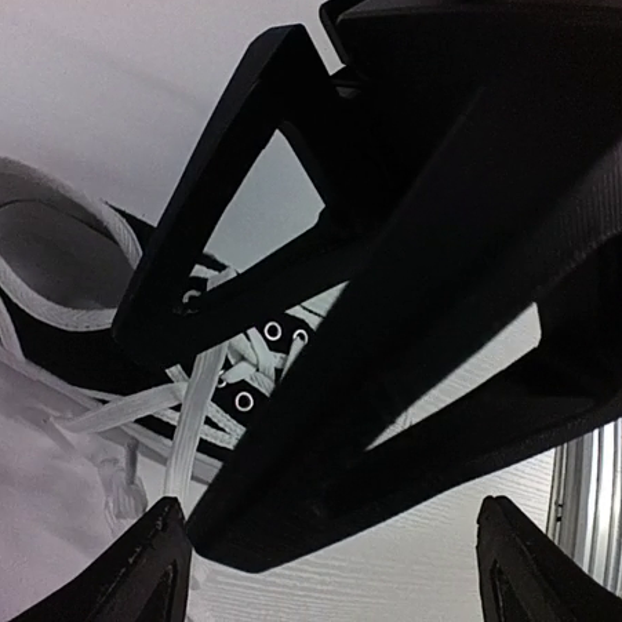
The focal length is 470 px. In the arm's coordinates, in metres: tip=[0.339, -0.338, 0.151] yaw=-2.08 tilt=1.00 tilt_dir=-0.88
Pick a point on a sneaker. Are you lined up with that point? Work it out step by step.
Sneaker: pixel (42, 257)
Going straight down, the gripper lands at: (196, 505)
Error right in the picture ≈ -0.089 m
Error up in the picture ≈ 0.097 m
Picture right, in the arm's axes = (cos(yaw), sin(yaw)) = (cos(-2.08), sin(-2.08)) = (-0.487, -0.873)
Picture up, in the arm's axes = (-sin(yaw), cos(yaw)) = (0.873, -0.487)
Move = error right × picture right + error up × picture up = -0.089 × (-0.487, -0.873) + 0.097 × (0.873, -0.487) = (0.128, 0.030) m
New position = tip + move = (0.339, -0.338) + (0.128, 0.030) = (0.467, -0.308) m
Distance to move = √(0.128² + 0.030²) = 0.131 m
Lined up (within 0.02 m)? 0.131 ≥ 0.02, so no
